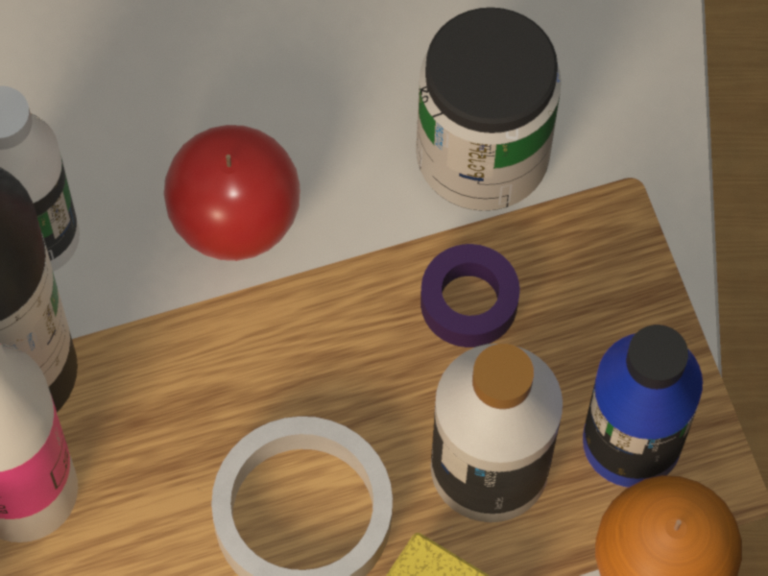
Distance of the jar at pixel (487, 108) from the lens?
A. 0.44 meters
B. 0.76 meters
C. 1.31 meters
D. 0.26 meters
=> C.
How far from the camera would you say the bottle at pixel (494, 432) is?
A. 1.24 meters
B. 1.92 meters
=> A.
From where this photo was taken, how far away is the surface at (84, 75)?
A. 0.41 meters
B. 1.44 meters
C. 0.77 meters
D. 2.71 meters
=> B.
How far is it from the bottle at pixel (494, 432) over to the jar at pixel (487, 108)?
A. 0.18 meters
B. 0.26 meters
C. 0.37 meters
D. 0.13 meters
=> A.
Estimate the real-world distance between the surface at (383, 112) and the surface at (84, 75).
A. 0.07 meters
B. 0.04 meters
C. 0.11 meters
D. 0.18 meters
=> D.
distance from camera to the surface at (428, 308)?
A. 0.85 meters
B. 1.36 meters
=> B.
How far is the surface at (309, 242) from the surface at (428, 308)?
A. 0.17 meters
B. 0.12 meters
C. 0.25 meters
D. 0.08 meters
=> D.
